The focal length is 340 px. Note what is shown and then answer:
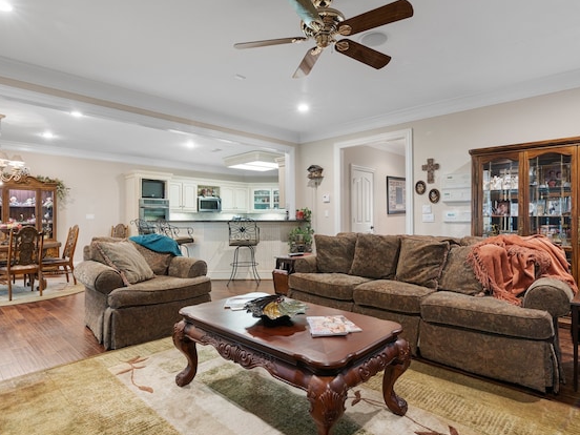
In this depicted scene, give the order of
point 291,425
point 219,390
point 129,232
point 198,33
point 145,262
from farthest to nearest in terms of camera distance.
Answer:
point 129,232 > point 145,262 > point 198,33 > point 219,390 > point 291,425

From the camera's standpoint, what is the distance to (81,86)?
12.4 ft

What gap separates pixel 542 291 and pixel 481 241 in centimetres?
86

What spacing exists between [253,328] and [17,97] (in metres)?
3.53

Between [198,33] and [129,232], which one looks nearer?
[198,33]

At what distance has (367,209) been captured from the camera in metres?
6.46

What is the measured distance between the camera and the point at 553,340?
2.11 metres

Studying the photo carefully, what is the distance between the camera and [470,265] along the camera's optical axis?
9.22 ft

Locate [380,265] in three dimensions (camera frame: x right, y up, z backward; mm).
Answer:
(920, -481, -3378)

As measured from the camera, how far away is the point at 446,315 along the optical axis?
244 centimetres

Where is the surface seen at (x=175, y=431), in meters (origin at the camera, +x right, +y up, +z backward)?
(-0.59, -1.10, -1.75)

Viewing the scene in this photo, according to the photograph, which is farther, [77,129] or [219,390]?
[77,129]

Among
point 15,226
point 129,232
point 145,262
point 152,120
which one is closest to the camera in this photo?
point 145,262

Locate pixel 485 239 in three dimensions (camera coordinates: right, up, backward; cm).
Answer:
(178, -19, -301)

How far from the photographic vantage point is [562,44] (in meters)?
2.96

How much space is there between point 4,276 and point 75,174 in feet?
7.93

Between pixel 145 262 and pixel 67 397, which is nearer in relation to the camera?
pixel 67 397

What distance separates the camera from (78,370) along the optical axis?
2466mm

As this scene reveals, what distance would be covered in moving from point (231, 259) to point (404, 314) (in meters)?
3.84

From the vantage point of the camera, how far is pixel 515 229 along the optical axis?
3.75m

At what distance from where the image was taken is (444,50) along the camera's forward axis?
3.10 m

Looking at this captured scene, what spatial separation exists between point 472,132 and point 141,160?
718cm

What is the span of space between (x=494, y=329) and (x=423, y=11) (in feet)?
7.68
